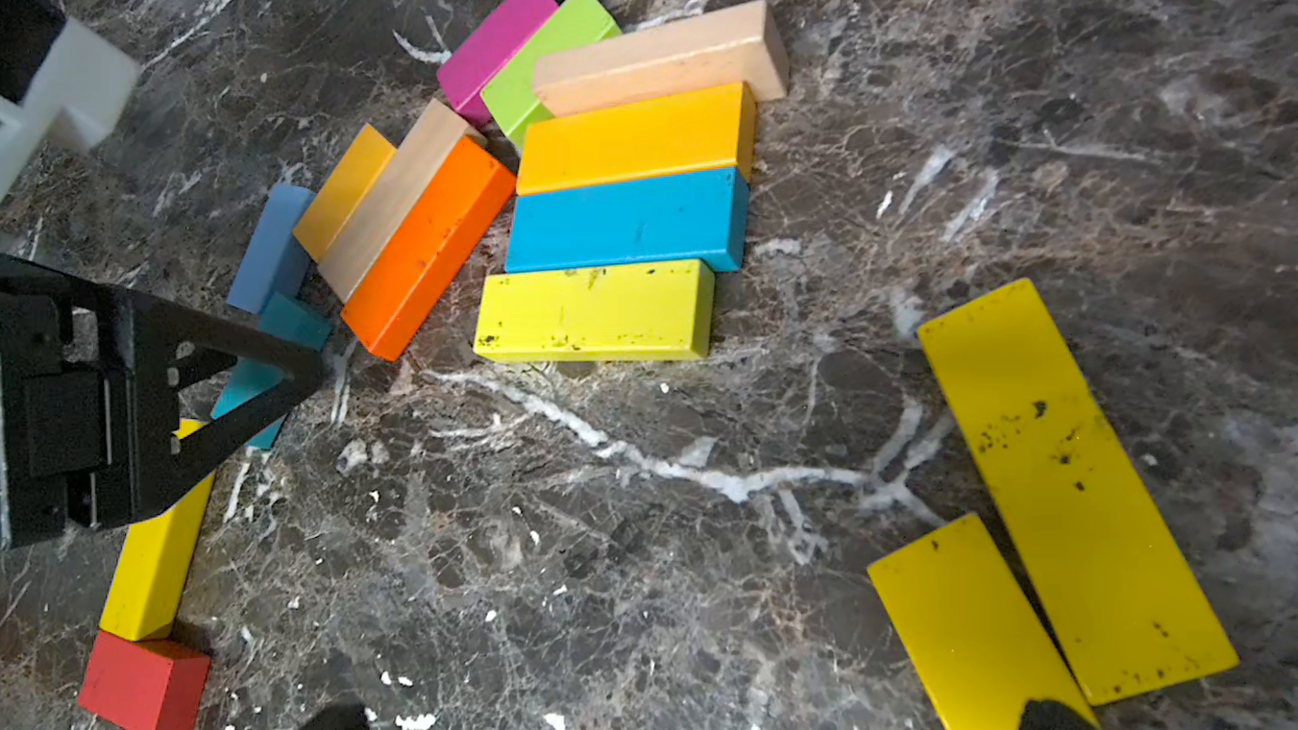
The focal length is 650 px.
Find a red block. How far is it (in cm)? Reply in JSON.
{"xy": [146, 681], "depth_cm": 26.6}
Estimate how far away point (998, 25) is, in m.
0.203
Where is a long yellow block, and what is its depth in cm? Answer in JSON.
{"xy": [1132, 618], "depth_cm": 14.1}
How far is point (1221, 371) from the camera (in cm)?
15.7
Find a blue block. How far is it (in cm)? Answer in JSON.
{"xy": [671, 217], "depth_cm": 21.7}
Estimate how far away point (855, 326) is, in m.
0.197
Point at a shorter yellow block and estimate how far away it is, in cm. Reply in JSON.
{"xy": [632, 309], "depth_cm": 21.5}
